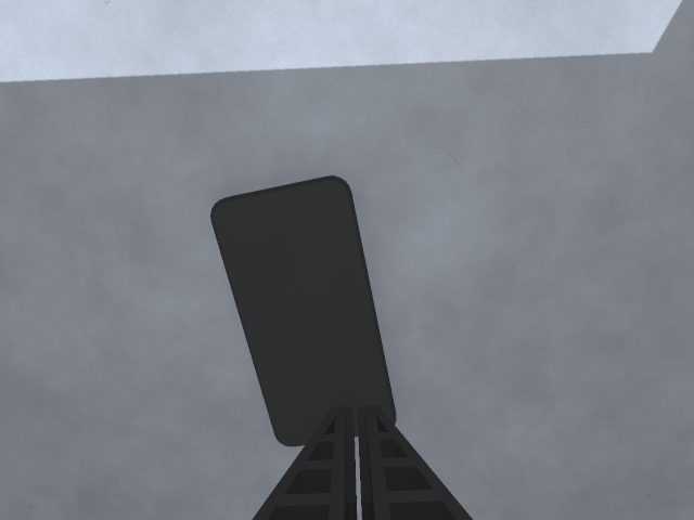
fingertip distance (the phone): 11.3 cm
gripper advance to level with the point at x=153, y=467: 12.3 cm
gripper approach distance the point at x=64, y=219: 12.0 cm
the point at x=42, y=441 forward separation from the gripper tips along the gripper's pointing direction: 12.4 cm
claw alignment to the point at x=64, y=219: 14.5 cm to the left / 3.2 cm up
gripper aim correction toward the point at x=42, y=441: 18.3 cm to the left / 10.2 cm down
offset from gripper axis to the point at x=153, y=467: 11.9 cm to the left / 11.9 cm down
